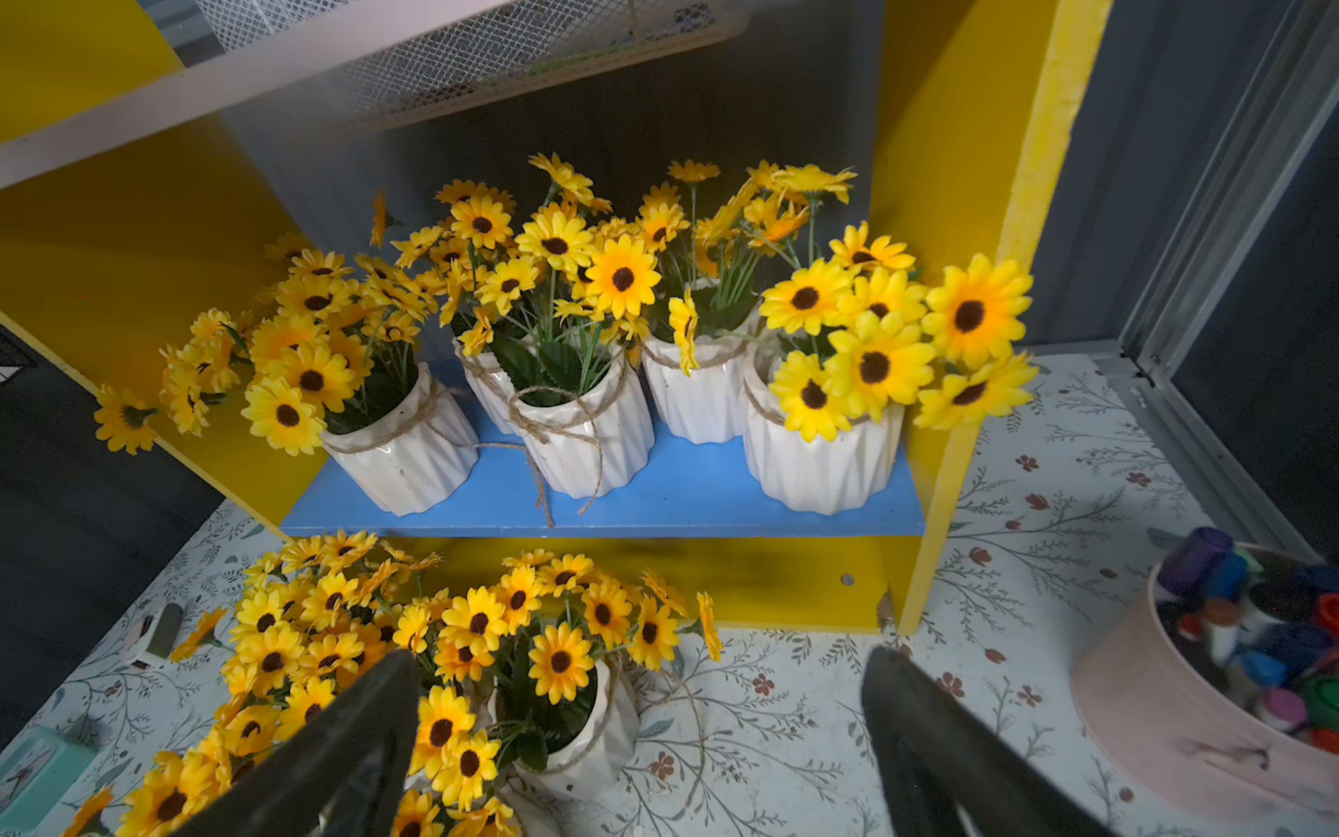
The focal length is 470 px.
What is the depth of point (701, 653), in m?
0.39
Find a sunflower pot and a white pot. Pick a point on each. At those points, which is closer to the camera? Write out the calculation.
Sunflower pot: pixel (588, 455), depth ≈ 30.4 cm
White pot: pixel (415, 466), depth ≈ 34.6 cm
Compare the depths: 30.4 < 34.6
Closer to the camera: sunflower pot
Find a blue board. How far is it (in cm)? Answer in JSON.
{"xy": [694, 495], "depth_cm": 32.0}
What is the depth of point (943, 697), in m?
0.07
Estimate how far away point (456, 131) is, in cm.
51.1
